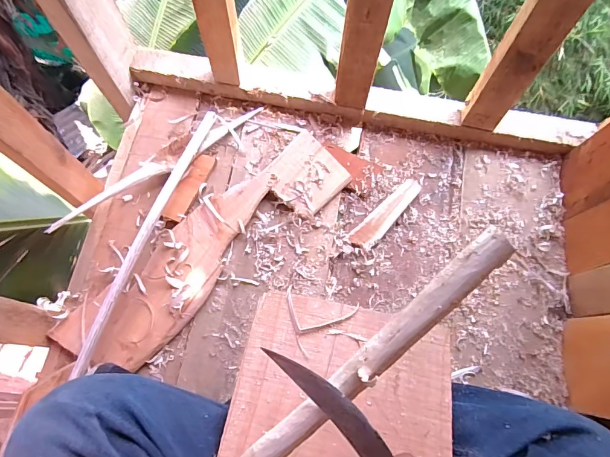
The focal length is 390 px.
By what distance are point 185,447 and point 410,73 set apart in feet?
6.95

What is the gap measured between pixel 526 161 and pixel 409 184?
0.658 feet

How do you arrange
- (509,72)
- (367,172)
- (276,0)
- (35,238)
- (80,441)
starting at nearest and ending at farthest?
(80,441)
(509,72)
(367,172)
(35,238)
(276,0)

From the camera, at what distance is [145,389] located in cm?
34.7

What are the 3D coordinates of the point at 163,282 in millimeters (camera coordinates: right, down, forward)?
(-201, 77, 542)

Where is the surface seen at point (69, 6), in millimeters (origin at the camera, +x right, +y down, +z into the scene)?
(-300, -284, 482)

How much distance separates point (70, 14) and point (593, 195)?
0.73 metres

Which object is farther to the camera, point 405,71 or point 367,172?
point 405,71

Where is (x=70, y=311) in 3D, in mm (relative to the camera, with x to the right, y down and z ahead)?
(-327, 116, 529)

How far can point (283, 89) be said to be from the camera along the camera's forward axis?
1370mm

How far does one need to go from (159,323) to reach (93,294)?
10.5cm

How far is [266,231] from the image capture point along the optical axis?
582 mm

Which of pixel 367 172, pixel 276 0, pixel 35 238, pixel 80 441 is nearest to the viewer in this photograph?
pixel 80 441

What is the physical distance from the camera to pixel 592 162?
1.799ft

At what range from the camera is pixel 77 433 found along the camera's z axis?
294 millimetres

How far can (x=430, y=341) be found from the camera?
15.37 inches

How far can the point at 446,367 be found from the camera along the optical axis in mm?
379

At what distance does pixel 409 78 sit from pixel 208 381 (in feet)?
6.46

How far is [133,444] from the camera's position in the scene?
0.997 feet

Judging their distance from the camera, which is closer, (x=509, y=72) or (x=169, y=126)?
(x=509, y=72)

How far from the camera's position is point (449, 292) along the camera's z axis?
203mm

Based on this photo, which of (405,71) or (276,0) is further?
(405,71)

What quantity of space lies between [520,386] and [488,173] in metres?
0.31
